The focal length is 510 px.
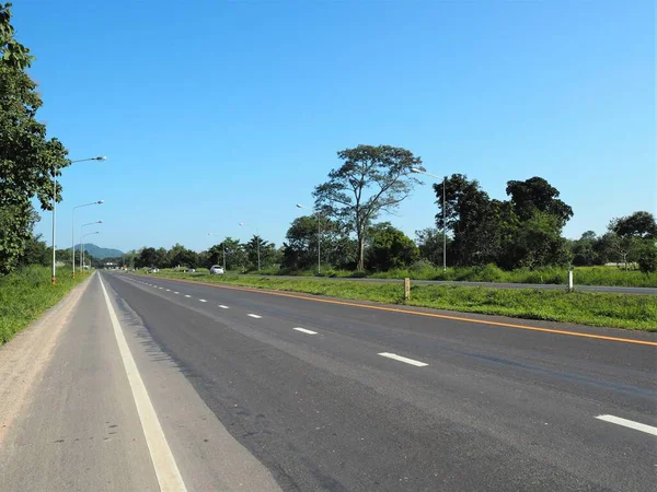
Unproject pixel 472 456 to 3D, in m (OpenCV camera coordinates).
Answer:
(1.24, 1.81, 4.34)

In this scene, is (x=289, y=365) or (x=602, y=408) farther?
(x=289, y=365)

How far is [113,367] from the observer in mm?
8859

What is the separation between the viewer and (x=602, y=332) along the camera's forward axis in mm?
10977

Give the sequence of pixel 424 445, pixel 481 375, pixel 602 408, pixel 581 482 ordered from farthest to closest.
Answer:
pixel 481 375, pixel 602 408, pixel 424 445, pixel 581 482

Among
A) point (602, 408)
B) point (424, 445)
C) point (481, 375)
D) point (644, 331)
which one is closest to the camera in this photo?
point (424, 445)

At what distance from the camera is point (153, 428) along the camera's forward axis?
5492mm

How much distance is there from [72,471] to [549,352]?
7565mm

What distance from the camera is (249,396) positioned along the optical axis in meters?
6.61

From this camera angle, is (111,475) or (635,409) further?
(635,409)

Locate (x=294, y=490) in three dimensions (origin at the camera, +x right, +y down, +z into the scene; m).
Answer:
(-0.26, 1.87, 3.87)

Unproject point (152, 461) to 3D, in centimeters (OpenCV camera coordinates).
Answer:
(-158, 195, 455)

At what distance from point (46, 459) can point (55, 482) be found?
2.02ft

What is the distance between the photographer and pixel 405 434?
4945 millimetres

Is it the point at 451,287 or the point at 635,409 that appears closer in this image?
the point at 635,409

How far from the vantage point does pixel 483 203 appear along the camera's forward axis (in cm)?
6231

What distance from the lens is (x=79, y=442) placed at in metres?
5.11

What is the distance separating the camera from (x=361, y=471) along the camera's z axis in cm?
412

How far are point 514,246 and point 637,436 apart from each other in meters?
48.4

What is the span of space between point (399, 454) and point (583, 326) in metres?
9.47

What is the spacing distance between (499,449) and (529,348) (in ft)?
17.7

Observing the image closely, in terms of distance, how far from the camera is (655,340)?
32.2 feet

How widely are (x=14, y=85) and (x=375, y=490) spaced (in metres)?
23.3
